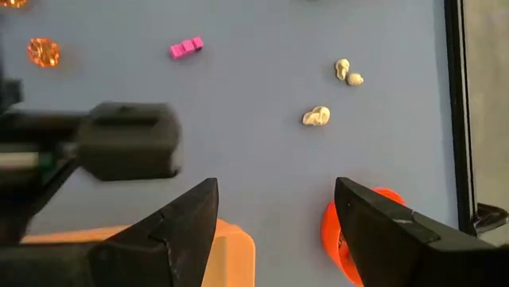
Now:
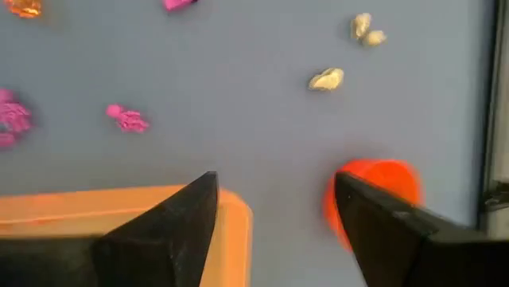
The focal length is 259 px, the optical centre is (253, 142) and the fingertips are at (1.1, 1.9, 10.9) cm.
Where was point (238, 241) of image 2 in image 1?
[244, 274]
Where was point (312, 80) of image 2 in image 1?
[304, 116]
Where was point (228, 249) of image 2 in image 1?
[232, 282]
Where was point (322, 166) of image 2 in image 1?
[316, 196]
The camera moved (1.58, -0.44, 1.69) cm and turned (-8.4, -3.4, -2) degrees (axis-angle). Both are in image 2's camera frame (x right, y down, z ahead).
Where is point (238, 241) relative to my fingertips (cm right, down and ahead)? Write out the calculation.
Match in image 1: (244, 274)
Lens distortion: small
Without the rotation = (244, 274) rotated by (8.4, 3.4, 2) degrees = (256, 229)
Disparity in x = 256 - 238 = 18 px
Pixels from centre = 256 - 253 = 3 px
Depth = (focal length × move right - pixels from centre × move ahead) / disparity = (259 × 1.58 - 3 × 1.69) / 18 = (409.22 - 5.07) / 18 = 404.15 / 18 = 22.5 cm
Right of the camera = (x - centre x) × depth / focal length = (238 - 253) × 22.5 / 259 = -1.3 cm
Down from the camera = (y - centre y) × depth / focal length = (241 - 142) × 22.5 / 259 = 8.6 cm
Offset = (right, down, depth) - fingertips = (-1.3, 8.6, 22.5) - (1.1, 1.9, 10.9) = (-2.4, 6.7, 11.6) cm
Would the fingertips close on that exact spot? no
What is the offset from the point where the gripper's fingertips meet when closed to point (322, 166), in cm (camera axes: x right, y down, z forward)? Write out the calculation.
Match in image 1: (316, 196)
Lens distortion: small
Without the rotation = (316, 196) rotated by (8.4, 3.4, 2) degrees = (330, 160)
Disparity in x = 330 - 322 = 8 px, too small to triangulate
Estimated depth ≈ 30.6 cm
Right of the camera = (x - centre x) × depth / focal length = (322 - 253) × 30.6 / 259 = 8.2 cm
Down from the camera = (y - centre y) × depth / focal length = (166 - 142) × 30.6 / 259 = 2.8 cm
Offset = (right, down, depth) - fingertips = (8.2, 2.8, 30.6) - (1.1, 1.9, 10.9) = (7.1, 0.9, 19.7) cm
Would the fingertips close on that exact spot? no
